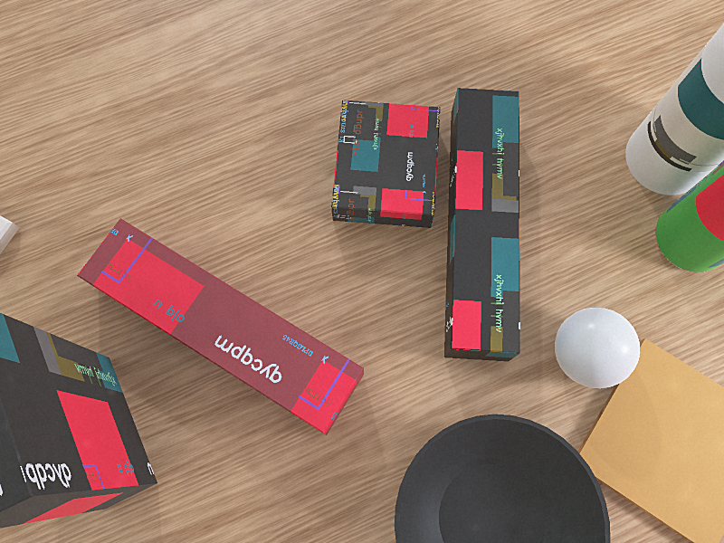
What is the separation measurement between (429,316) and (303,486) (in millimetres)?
141

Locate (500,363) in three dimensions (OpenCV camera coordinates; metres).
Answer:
(0.094, 0.063, 0.451)

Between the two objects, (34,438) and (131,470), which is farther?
(131,470)

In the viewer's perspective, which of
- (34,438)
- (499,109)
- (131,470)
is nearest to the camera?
(34,438)

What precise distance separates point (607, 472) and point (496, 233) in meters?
0.170

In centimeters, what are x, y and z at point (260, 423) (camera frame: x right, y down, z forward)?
(-6.8, 10.1, 44.0)

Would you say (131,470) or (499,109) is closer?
(131,470)

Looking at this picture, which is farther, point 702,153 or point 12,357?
point 702,153

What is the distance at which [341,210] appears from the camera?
458mm

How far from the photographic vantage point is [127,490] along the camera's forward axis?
39.2 centimetres

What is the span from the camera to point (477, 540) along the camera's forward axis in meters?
0.416

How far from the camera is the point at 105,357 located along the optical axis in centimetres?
44.3

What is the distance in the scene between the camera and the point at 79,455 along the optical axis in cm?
32.9

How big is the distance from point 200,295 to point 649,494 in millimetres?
313

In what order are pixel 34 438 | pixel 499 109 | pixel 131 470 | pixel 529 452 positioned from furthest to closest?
pixel 499 109 → pixel 529 452 → pixel 131 470 → pixel 34 438

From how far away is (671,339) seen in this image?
1.493 ft

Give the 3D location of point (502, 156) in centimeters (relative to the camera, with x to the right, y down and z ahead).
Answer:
(9.6, -7.9, 45.3)

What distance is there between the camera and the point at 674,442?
1.408 ft

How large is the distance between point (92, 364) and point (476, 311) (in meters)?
0.243

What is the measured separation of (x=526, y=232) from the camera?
0.477 metres

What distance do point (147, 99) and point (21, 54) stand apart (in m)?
0.109

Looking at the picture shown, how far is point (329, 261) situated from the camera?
0.471 m

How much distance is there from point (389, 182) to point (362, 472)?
0.196 metres
